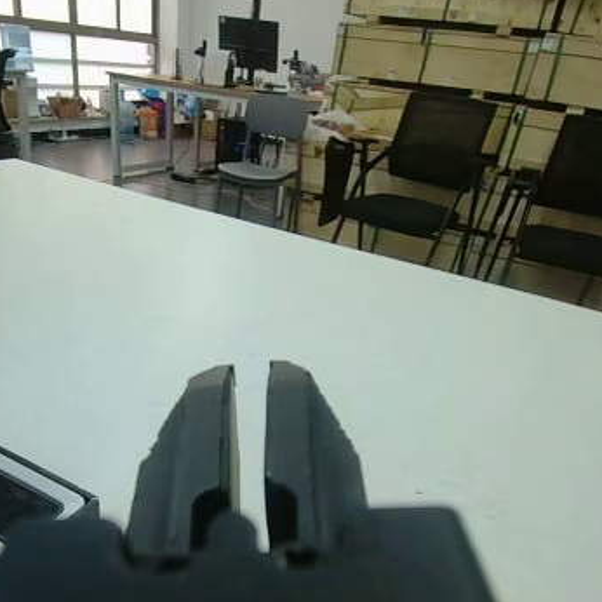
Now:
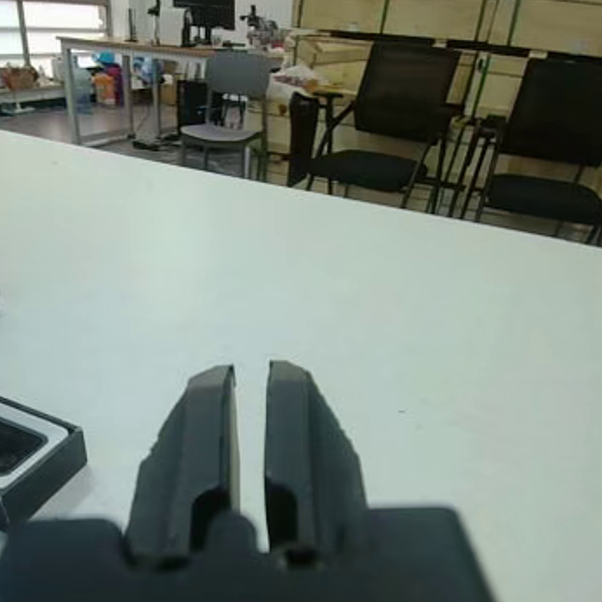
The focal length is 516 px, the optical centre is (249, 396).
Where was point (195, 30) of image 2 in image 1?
[239, 71]
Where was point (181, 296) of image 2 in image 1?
[205, 351]
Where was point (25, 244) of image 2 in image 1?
[58, 287]
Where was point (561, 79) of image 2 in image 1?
[597, 135]
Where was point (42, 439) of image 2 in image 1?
[58, 506]
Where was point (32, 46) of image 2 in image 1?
[82, 78]
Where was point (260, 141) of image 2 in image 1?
[294, 180]
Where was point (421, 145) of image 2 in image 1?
[454, 192]
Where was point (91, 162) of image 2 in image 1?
[129, 204]
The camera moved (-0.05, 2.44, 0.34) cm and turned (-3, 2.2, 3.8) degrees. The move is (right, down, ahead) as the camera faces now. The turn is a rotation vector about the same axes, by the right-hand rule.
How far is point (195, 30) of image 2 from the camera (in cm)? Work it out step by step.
In image 1: (239, 71)
Lens distortion: small
With the camera's turn undone = (239, 71) rotated by (3, -2.2, -3.8) degrees = (195, 33)
Parallax in y = 33 - 30 = 3 px, too small to triangulate
Estimated depth ~ 343.2 cm
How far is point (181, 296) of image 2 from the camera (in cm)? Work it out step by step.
In image 1: (205, 351)
Lens distortion: small
With the camera's turn undone = (205, 351) rotated by (3, -2.2, -3.8) degrees = (181, 327)
Parallax in y = 327 - 296 = 31 px
Pixels from centre = 327 - 396 = -69 px
Depth = (focal length * move down - pixels from centre * move ahead) / parallax = (516 * 2.44 - (-69) * 0.34) / 31 = (1259.04 - (-23.46)) / 31 = 1282.5 / 31 = 41.4 cm
